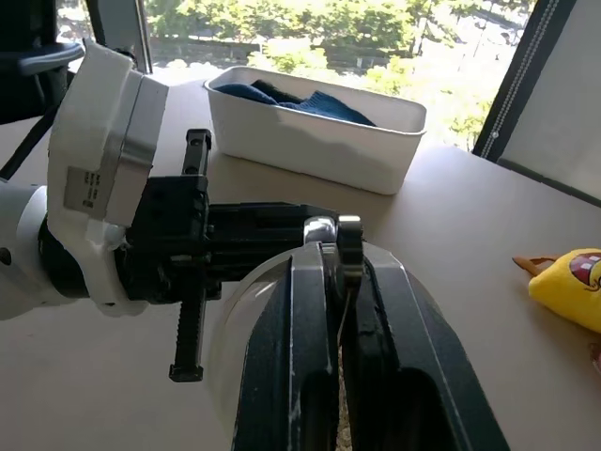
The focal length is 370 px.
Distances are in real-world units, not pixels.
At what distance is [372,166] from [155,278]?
331mm

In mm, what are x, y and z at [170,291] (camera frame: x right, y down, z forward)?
(-56, 29, 165)

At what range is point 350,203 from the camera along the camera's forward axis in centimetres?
44.4

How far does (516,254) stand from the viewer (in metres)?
0.395

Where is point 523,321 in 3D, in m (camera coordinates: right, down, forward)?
(0.200, 0.083, 0.326)

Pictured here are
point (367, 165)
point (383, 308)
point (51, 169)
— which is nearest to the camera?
point (383, 308)

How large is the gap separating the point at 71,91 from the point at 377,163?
1.189ft

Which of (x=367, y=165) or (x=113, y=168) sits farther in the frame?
(x=367, y=165)

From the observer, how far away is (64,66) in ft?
2.963

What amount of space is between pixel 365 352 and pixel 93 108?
0.331 feet

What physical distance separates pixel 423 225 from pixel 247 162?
23.7cm

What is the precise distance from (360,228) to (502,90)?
0.737 m

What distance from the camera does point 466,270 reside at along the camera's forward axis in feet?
1.217

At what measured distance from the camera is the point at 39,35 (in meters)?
0.909

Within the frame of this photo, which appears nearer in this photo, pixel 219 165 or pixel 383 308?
pixel 383 308

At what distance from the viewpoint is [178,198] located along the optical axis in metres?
0.160

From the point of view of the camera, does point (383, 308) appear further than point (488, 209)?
No

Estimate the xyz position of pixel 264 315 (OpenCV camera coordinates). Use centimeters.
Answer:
(-0.6, 1.7, 7.1)

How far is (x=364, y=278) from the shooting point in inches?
3.09

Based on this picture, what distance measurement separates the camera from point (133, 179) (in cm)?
11.8

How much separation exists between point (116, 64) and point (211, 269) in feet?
0.291

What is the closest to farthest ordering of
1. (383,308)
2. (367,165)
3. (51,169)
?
(383,308) → (51,169) → (367,165)

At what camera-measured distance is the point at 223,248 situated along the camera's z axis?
16.1 cm
